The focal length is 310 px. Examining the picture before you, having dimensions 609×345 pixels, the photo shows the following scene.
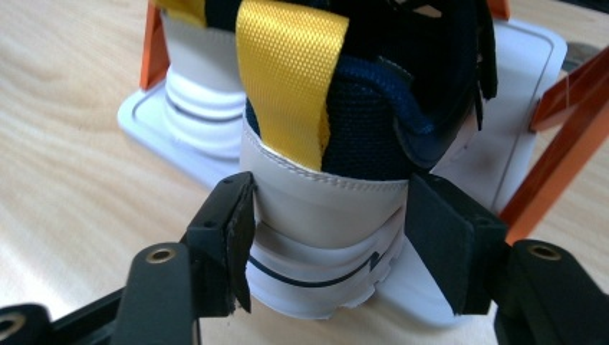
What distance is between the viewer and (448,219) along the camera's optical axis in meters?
0.075

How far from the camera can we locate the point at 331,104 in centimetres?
7.5

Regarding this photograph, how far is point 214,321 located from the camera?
0.488ft

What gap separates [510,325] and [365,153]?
50 millimetres

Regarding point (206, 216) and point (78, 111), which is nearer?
point (206, 216)

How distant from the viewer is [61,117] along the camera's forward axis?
222 mm

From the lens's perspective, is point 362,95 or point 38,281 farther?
point 38,281

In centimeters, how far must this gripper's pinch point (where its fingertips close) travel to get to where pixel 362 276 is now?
3.4

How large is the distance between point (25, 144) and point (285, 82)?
229 mm

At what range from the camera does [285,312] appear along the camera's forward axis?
0.400ft

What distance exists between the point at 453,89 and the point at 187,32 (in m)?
0.121

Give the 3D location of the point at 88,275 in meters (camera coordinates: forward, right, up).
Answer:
(0.159, -0.111, -0.053)

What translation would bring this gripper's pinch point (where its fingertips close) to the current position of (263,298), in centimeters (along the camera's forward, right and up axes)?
(1.3, -2.5, -4.4)

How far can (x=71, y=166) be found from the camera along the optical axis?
19.8 cm

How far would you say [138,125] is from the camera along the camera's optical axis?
0.670 feet

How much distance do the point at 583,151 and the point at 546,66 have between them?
15.3 centimetres

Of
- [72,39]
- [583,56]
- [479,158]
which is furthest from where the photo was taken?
[72,39]

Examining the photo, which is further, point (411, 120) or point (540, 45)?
point (540, 45)

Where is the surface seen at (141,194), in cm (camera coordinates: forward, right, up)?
(18.6, -9.7, -1.4)

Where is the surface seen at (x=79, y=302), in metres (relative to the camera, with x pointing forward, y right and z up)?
(0.152, -0.110, -0.064)

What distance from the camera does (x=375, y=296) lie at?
15.2 cm

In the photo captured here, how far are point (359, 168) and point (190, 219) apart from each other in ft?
0.396

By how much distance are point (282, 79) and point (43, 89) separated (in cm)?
26.1

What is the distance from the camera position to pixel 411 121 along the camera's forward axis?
87 millimetres

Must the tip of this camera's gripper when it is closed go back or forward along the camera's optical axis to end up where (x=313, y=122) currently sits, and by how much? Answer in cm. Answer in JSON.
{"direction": "back", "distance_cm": 3.9}

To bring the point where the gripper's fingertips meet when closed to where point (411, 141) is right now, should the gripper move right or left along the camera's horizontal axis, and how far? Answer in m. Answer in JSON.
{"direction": "right", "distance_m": 0.019}

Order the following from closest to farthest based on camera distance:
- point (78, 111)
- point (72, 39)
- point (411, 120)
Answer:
point (411, 120) < point (78, 111) < point (72, 39)
